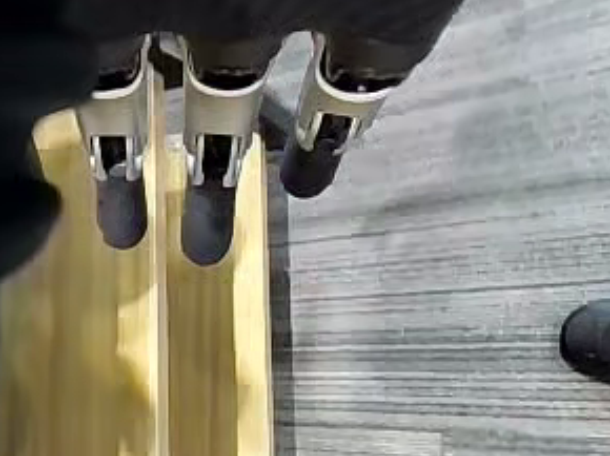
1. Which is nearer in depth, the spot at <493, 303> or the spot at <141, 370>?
the spot at <141, 370>
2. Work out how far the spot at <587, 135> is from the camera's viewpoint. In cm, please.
58.1 cm
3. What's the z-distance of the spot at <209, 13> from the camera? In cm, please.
7.6 cm
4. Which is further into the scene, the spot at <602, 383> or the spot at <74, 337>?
the spot at <602, 383>
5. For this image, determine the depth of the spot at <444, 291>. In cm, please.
60.1 cm
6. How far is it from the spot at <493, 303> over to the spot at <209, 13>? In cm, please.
54.5 cm
